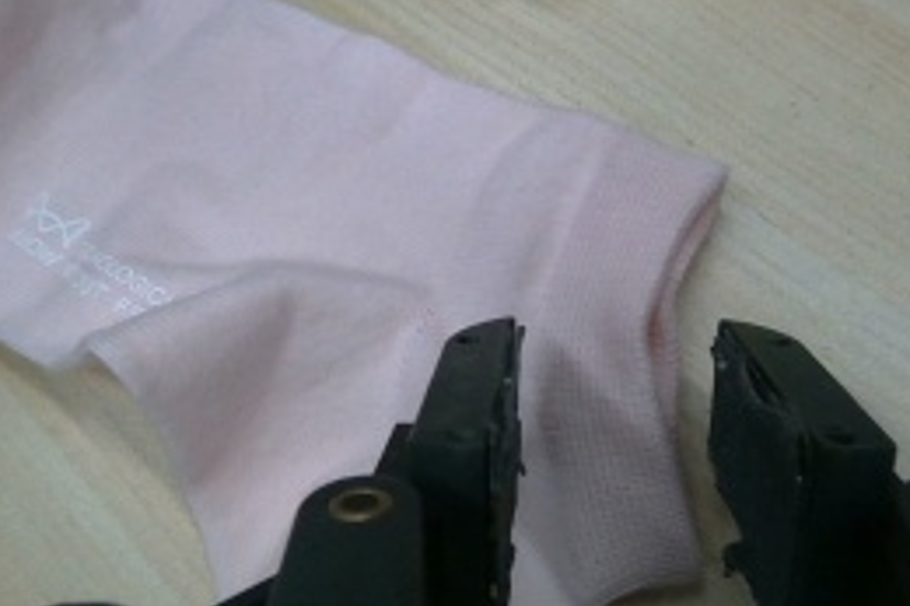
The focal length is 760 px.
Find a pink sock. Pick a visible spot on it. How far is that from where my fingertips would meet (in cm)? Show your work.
Where the fingertips would meet: at (611, 380), depth: about 11.2 cm
Pink sock: at (194, 190), depth: about 13.3 cm
Ahead = object depth - fingertip depth = 13.3 - 11.2 = 2.1 cm
Right of the fingertips: about -7.2 cm
Down from the fingertips: about -3.2 cm
Distance = sqrt(ahead^2 + right^2 + down^2) = sqrt(2.1^2 + (-7.2)^2 + (-3.2)^2) = 8.2 cm
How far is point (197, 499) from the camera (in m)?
0.117
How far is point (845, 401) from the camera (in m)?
0.076
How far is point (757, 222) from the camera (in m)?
0.123
